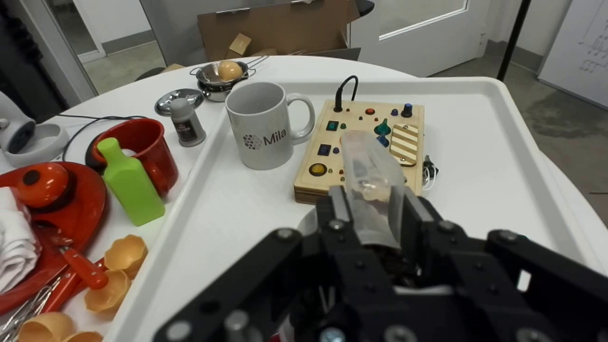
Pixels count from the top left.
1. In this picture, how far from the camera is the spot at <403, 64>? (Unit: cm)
224.4 cm
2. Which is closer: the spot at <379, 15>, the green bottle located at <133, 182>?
the green bottle located at <133, 182>
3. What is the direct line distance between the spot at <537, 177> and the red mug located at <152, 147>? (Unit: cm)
48.6 cm
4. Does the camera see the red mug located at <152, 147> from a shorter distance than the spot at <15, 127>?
yes
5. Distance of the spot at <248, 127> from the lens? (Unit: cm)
45.1 cm
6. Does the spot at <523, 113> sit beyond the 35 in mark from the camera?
yes
